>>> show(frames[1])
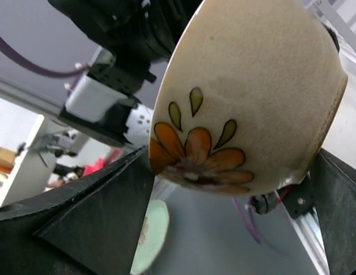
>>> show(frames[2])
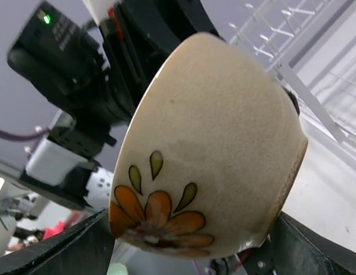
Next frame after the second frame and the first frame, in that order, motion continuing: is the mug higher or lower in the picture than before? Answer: higher
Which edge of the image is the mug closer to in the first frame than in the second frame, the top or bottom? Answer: top
